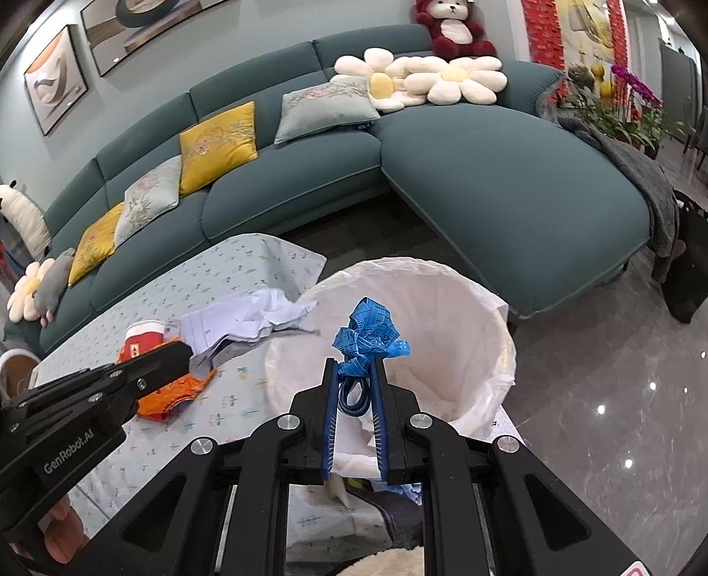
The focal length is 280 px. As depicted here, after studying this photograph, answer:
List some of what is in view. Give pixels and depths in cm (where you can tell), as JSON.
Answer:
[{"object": "cloth-covered table", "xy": [244, 273], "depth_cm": 46.2}, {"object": "red-and-white paper cup", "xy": [143, 338], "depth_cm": 33.5}, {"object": "orange wrapper", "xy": [170, 395], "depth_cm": 28.7}, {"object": "bunched blue measuring tape", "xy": [369, 336], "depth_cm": 12.7}, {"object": "white-lined trash bin", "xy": [495, 338], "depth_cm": 25.6}, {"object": "crumpled white paper", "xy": [253, 317]}]

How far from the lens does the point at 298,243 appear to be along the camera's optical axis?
49.01 inches

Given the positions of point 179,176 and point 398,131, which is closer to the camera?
point 398,131

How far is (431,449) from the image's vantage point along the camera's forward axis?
65 mm

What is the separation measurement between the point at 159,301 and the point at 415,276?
1.660 feet

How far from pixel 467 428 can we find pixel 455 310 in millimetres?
168

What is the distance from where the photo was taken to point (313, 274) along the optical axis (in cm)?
63.0

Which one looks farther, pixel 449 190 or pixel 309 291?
pixel 449 190

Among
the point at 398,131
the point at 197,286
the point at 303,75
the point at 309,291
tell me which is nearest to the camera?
the point at 309,291

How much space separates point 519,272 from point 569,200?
0.235 meters

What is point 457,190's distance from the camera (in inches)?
22.49

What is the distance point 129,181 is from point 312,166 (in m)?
1.142

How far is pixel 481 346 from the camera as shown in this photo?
0.985 ft

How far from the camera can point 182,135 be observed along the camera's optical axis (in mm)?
1111

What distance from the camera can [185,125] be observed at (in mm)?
1146

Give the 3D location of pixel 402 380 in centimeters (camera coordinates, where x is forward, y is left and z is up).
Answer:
(46.3, -8.3, -15.7)

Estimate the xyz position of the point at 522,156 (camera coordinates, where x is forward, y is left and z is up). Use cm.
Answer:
(57.4, -42.6, 33.9)

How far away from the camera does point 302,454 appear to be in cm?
6.8
